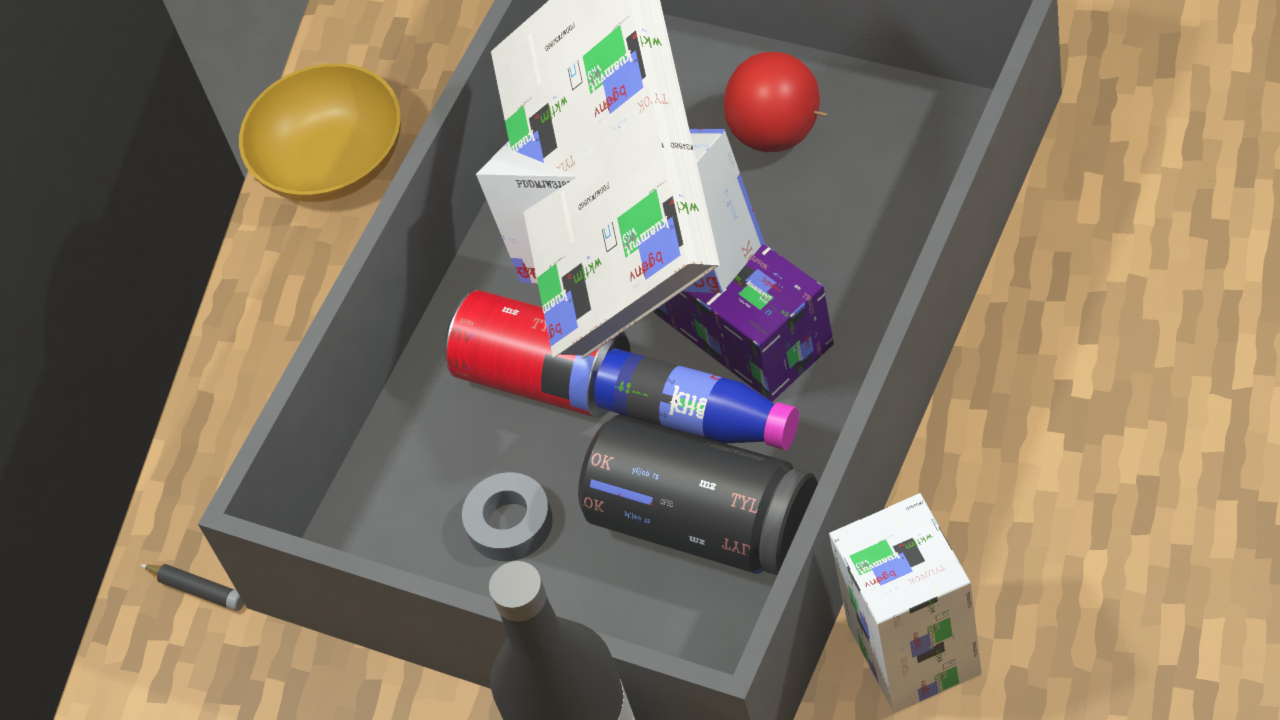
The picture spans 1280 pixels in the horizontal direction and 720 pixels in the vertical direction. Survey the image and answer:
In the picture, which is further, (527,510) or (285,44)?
(285,44)

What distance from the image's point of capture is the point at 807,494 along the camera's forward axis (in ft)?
6.04

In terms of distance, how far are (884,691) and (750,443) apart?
0.732 ft

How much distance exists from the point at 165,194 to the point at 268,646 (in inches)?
29.26

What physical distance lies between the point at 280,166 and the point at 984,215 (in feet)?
1.86

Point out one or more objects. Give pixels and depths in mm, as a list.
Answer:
- book [623,160]: 1826 mm
- bottle [691,401]: 1847 mm

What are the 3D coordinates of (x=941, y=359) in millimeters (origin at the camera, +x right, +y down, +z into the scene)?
(214, 0, 1932)

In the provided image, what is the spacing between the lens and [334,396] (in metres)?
1.94

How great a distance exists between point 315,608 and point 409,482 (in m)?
0.14

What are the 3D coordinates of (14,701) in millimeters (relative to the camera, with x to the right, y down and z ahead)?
(-536, 292, 2331)

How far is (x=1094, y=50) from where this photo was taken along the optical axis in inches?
81.99

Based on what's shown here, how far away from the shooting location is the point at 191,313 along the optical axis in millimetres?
2617

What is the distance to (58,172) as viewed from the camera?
7.614 ft

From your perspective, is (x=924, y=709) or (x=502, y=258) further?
(x=502, y=258)

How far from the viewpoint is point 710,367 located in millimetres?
1975

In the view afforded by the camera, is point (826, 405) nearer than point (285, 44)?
Yes

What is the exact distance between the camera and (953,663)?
1.78 meters

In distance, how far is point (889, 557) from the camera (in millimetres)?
1723
